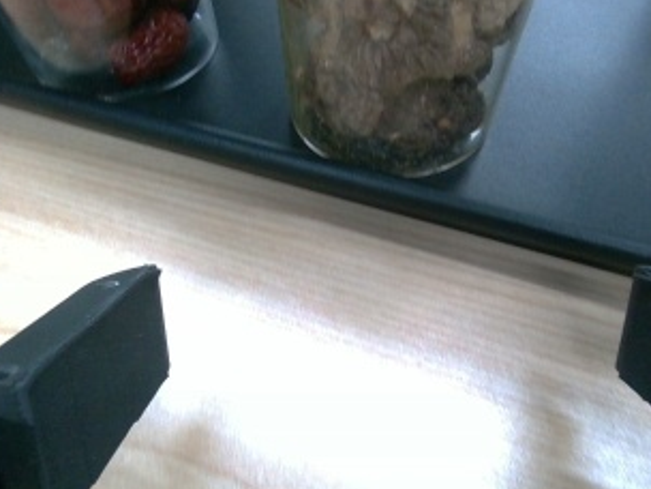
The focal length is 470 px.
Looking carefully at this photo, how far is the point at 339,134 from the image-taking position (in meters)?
0.129

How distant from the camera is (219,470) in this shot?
0.099 metres

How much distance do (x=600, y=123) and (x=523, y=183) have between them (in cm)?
4.3

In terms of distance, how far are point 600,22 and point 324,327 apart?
0.563 feet

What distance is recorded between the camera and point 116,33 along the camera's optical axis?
0.144m

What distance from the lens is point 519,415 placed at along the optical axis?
10.4 cm

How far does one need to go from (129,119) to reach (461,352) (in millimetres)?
118

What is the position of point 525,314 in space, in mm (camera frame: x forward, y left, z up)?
(118, -52, -18)

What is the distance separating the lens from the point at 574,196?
0.422 feet

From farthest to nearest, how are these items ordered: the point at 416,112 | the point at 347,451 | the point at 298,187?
the point at 298,187 → the point at 416,112 → the point at 347,451

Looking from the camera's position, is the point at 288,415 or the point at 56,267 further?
the point at 56,267

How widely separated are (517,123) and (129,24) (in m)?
0.125

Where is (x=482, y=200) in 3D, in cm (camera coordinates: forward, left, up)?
(12.8, -4.4, 1.2)

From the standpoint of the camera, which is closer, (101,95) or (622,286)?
(622,286)

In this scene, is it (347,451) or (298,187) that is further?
(298,187)

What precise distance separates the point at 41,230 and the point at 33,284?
0.018 meters

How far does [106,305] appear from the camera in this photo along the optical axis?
70 mm

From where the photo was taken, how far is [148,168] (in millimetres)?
151

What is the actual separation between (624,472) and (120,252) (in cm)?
13.5

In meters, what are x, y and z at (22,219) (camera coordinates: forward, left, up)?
(0.140, 0.088, 0.007)

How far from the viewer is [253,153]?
0.135m

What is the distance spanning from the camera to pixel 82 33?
0.467 feet

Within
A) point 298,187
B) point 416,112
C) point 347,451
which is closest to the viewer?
point 347,451
